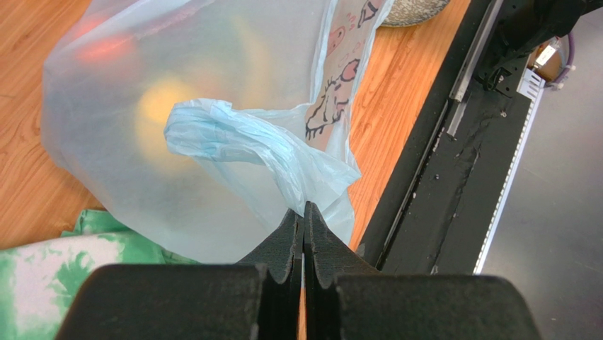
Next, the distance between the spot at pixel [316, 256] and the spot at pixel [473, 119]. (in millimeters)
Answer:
around 438 mm
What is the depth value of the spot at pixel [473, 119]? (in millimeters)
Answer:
around 438 mm
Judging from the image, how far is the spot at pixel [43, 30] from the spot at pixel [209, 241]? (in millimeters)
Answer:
around 299 mm
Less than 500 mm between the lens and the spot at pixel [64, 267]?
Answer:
yes
